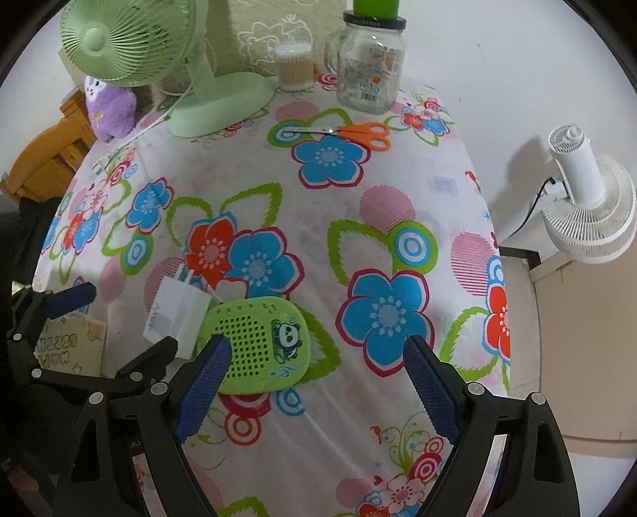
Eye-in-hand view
[request] Checking: how far is the surface at (172, 295) from my camera right now?
[reply] 16.6 cm
[request] Which sits in front relative to the camera, the surface at (285, 106) or the surface at (492, 238)?
[reply] The surface at (492, 238)
[request] Compute the depth of the surface at (141, 268) in camera coordinates.
[reply] 20.8 cm
